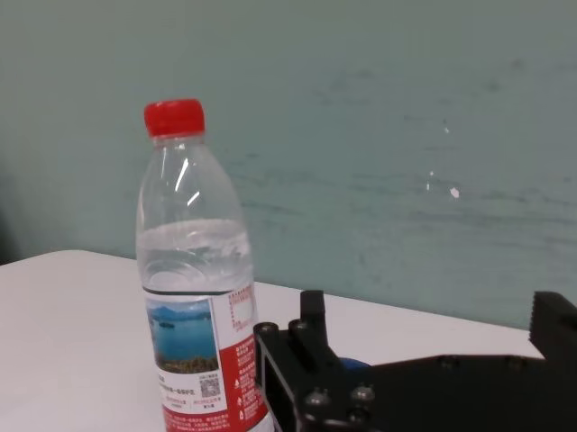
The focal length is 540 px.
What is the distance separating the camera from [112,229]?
89.2 centimetres

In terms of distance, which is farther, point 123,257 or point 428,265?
point 123,257

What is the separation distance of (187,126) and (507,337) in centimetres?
34.5

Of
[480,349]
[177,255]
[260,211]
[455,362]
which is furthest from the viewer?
[260,211]

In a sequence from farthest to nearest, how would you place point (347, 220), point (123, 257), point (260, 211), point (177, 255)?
point (123, 257) > point (260, 211) > point (347, 220) > point (177, 255)

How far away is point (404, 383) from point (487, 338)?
405 mm

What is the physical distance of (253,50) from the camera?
2.028 ft

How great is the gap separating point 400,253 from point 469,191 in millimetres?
99

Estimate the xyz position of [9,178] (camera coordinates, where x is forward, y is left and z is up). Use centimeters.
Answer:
(107.8, 56.2, 8.8)

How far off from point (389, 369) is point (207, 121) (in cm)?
61.0

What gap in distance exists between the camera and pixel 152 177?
0.973 ft

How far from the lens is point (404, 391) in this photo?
0.363 ft

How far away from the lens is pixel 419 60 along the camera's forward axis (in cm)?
50.0

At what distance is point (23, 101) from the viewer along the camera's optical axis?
3.179 ft

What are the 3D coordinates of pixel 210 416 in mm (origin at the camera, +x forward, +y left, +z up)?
(302, 47, -106)

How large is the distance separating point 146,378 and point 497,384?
40.4cm

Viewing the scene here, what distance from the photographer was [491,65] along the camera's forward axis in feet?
1.514

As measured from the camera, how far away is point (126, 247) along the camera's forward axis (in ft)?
2.877

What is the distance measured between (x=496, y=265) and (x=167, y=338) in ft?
1.067

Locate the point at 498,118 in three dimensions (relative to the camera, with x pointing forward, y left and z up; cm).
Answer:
(46.9, -17.2, 9.0)

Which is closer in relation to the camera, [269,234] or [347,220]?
[347,220]

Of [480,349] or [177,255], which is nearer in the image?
[177,255]

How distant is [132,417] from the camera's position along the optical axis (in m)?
0.410
